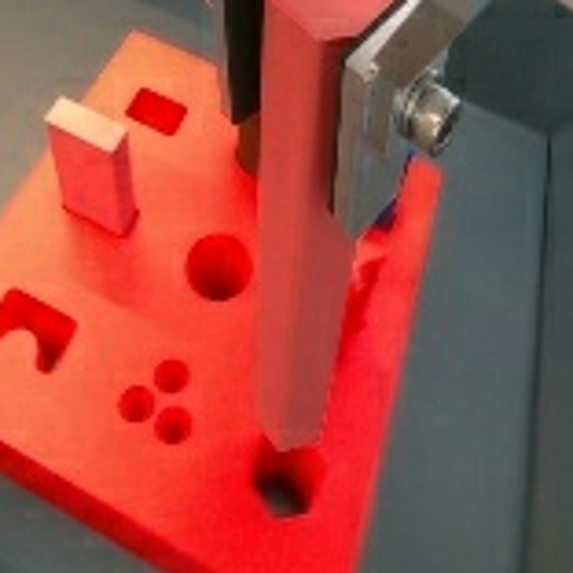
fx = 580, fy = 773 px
Prompt: Is pixel [244, 383] nearer the camera than pixel [207, 97], or is it the reverse?
Response: pixel [244, 383]

Prompt: Depth-wise, pixel [299, 402] or pixel [354, 380]: which comes first?
Response: pixel [299, 402]

Prompt: Quick one: pixel [321, 284] or pixel [236, 314], which is farther out from the camera?
Response: pixel [236, 314]

Prompt: Depth to pixel [64, 178], please. I need it in inches. Round it. Leave out the unit.
Response: 12

Prompt: What's the spatial distance between pixel [244, 383] and pixel [321, 284] in inches? Round it. Leave out the unit.
Response: 5

Prompt: How much is the distance from pixel [299, 402] to pixel [236, 314] in inches? Round it. Leave out the unit.
Response: 4

Prompt: distance between pixel [354, 380] and pixel [207, 97] in inches? Round it. Leave out the unit.
Response: 7

